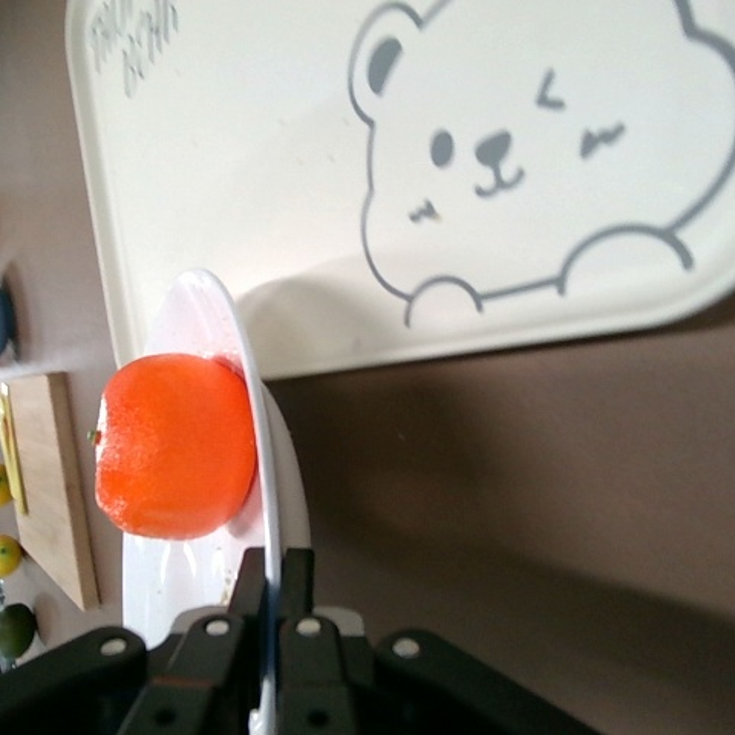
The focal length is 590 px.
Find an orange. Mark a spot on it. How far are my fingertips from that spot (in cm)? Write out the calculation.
Where the fingertips would meet: at (281, 585), depth ≈ 16.4 cm
Orange: at (175, 437), depth ≈ 20.5 cm
Forward = object depth − fingertip depth = 20.5 − 16.4 = 4.1 cm
Right of the fingertips ≈ -3.9 cm
Down from the fingertips ≈ -3.7 cm
Distance = √(forward² + right² + down²) = √(4.1² + (-3.9)² + (-3.7)²) = 6.8 cm
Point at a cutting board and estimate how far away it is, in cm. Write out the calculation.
Location: (52, 532)
Edge pixels: (30, 377), (62, 588)
Size in pixels = √((62 − 30)² + (588 − 377)²) = 213 px
Actual size ≈ 22.8 cm
Distance from the camera = focal length × actual size / size in pixels = 590 × 22.8 / 213 = 63.2 cm
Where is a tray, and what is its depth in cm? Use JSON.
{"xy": [450, 176], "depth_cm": 17.5}
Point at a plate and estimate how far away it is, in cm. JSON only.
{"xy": [172, 578], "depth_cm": 29.3}
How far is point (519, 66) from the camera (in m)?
0.152
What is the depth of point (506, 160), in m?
0.159
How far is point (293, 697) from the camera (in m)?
0.091
